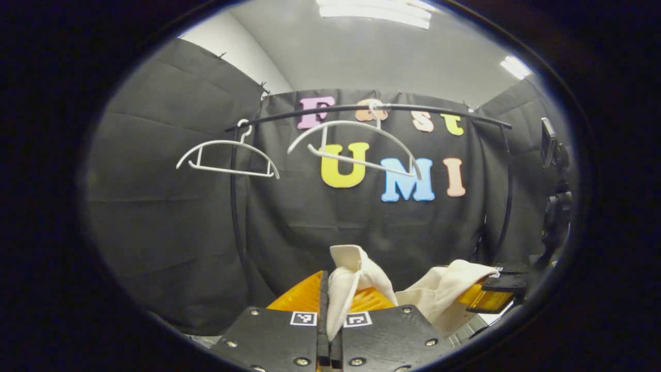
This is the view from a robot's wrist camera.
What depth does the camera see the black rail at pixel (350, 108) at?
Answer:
Maybe 391 millimetres.
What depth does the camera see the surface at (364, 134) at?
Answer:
Maybe 1035 millimetres.
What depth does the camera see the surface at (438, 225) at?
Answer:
Maybe 772 millimetres.
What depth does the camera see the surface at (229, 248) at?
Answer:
Maybe 861 millimetres.
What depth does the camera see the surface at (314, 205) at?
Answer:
Maybe 991 millimetres.
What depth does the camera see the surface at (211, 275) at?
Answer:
Maybe 682 millimetres.
